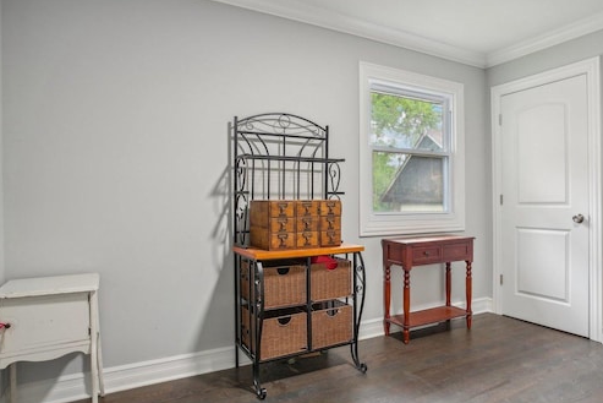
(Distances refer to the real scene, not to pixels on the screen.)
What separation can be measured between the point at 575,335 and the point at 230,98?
3.22m

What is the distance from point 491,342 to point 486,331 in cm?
27

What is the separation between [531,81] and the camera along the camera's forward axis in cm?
350

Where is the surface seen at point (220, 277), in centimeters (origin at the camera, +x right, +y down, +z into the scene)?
(-52, 50, 274)

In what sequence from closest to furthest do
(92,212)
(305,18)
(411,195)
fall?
(92,212) < (305,18) < (411,195)

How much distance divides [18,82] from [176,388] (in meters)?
1.89

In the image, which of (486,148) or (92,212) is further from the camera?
(486,148)

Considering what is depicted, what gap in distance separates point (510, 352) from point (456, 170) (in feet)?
5.36

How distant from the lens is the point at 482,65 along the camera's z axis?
3.92 m

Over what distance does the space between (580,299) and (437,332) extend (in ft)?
3.80

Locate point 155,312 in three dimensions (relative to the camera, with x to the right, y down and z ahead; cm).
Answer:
(-88, 68, 257)

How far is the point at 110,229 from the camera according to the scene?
2.45m

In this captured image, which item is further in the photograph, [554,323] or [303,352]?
[554,323]

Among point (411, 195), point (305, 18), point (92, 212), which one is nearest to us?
point (92, 212)

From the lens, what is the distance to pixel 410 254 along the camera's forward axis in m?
3.10

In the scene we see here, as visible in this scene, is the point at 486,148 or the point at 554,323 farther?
the point at 486,148

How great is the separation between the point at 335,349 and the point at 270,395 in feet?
2.56

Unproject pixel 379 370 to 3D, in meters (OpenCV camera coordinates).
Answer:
(0.51, 1.09, 2.64)

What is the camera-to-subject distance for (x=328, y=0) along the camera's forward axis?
2.90 metres

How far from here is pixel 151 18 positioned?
101 inches

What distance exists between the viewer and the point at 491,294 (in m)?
3.90

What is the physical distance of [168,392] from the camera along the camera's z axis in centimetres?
242

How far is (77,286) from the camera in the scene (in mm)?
2024
